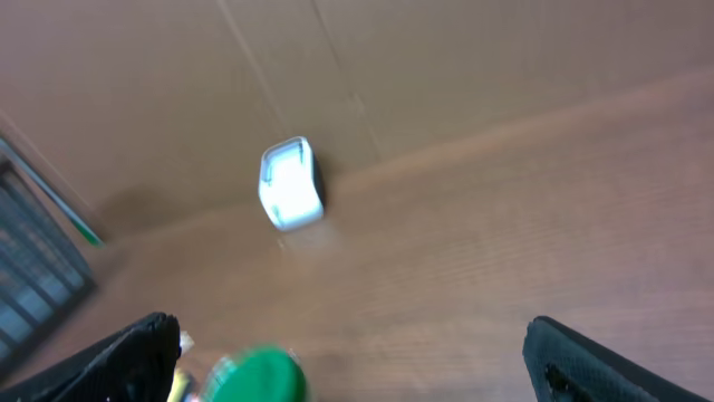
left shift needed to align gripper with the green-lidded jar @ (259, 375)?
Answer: Yes
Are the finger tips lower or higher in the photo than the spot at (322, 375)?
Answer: Higher
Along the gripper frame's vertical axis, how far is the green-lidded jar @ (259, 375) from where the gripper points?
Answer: 5.3 inches down
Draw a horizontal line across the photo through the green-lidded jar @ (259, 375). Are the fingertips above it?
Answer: Yes
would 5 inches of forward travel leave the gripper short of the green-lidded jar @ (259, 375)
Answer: No
